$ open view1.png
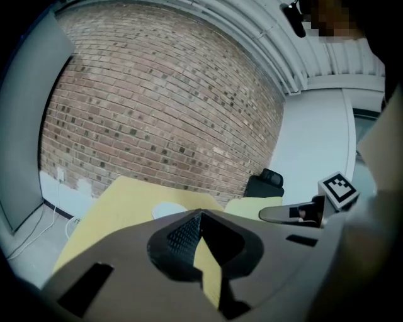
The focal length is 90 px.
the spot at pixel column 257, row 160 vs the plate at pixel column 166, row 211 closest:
plate at pixel column 166, row 211
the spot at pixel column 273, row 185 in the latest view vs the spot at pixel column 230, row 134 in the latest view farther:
spot at pixel column 273, row 185 in the latest view
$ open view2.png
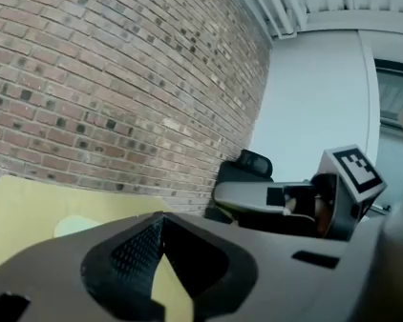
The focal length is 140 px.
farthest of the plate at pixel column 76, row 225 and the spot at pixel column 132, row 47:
spot at pixel column 132, row 47
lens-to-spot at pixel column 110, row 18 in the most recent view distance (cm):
37
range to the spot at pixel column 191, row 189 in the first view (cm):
88
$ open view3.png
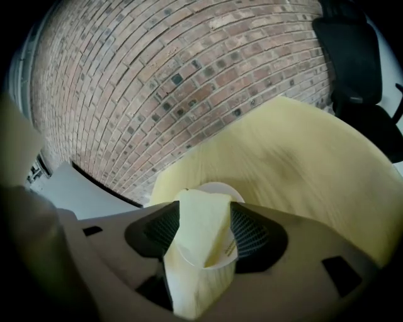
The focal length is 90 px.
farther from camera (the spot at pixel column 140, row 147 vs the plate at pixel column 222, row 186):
spot at pixel column 140, row 147
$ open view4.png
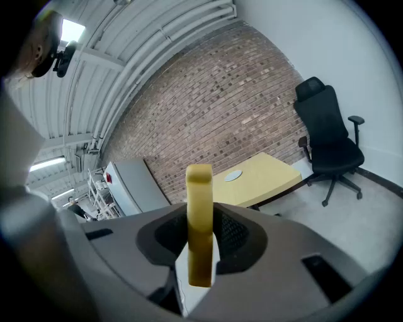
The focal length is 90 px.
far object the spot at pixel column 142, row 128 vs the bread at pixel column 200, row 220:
spot at pixel column 142, row 128
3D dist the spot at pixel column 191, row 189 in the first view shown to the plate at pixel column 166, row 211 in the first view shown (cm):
54
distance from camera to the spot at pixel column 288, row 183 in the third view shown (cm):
12
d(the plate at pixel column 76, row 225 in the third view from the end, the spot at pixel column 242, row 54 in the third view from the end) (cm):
156
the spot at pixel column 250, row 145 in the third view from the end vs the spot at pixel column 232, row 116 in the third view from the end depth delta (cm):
37
